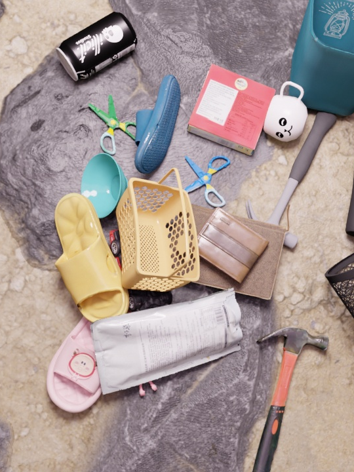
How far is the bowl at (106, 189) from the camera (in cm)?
113.9
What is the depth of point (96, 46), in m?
1.144
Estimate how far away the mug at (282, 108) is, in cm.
119.9
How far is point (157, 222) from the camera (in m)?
0.982
